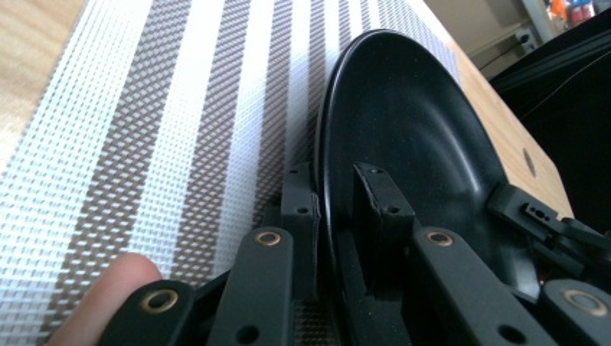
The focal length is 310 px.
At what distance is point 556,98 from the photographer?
1.294 m

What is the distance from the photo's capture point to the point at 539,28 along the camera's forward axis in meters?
1.571

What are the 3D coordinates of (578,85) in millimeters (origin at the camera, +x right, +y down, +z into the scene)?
(1091, -350, 1242)

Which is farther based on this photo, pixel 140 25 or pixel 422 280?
pixel 140 25

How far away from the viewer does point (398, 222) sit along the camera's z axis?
0.243ft

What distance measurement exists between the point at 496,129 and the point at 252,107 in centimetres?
36.9

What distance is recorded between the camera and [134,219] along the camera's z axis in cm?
7.8

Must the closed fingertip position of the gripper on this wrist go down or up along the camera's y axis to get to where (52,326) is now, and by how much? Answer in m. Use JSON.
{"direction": "down", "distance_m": 0.023}

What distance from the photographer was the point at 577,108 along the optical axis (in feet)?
4.079

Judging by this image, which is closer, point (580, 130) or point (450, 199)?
point (450, 199)

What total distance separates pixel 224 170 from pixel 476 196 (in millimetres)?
191

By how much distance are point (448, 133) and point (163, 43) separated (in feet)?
0.626

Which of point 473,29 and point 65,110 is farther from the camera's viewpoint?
point 473,29

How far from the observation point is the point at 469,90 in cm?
34.4

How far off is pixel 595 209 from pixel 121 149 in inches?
63.19

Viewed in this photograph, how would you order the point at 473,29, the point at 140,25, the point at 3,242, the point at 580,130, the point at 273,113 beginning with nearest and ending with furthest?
the point at 3,242, the point at 140,25, the point at 273,113, the point at 580,130, the point at 473,29

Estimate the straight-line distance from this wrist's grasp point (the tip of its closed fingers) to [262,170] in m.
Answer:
0.026

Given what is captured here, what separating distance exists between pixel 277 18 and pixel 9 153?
11.4cm

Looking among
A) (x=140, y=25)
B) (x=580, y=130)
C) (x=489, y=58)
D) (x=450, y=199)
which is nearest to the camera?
(x=140, y=25)

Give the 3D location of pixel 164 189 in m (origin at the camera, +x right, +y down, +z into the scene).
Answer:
(-0.039, 0.004, 0.086)

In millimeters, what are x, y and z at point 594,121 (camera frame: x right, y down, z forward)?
(1117, -199, 1202)

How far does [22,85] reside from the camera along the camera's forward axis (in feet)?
0.232

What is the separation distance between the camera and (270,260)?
6.3cm

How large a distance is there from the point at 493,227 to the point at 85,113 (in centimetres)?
23.9

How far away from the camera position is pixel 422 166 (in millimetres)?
201

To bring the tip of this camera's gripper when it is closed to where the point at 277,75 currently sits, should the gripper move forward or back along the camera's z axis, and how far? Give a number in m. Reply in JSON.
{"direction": "forward", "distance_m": 0.018}

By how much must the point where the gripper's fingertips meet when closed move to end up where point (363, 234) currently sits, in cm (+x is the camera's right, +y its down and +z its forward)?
(0.7, 1.0, -2.5)
